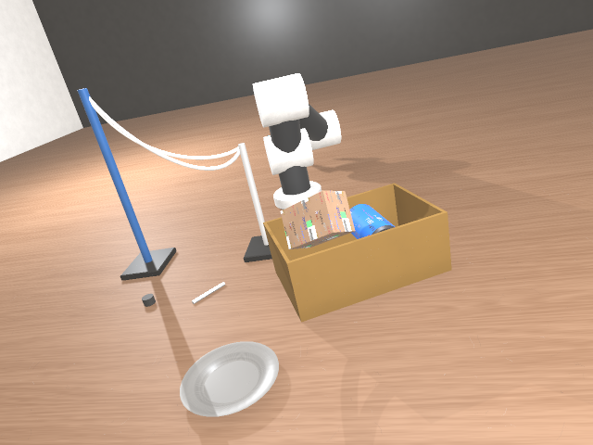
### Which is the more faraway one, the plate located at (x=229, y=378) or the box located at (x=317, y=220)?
From the camera's viewpoint, the farther of the plate located at (x=229, y=378) and the box located at (x=317, y=220) is the box.

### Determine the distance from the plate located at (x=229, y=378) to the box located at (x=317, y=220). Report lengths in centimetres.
The estimated distance from the box located at (x=317, y=220) to the plate located at (x=229, y=378) is 31.0 cm.

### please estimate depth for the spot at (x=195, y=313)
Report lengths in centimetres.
The spot at (x=195, y=313) appears at a camera distance of 87.3 cm.

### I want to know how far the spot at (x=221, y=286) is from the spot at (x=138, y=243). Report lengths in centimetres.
The distance from the spot at (x=221, y=286) to the spot at (x=138, y=243) is 27.8 cm.

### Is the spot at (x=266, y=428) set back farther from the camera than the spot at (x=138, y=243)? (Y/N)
N

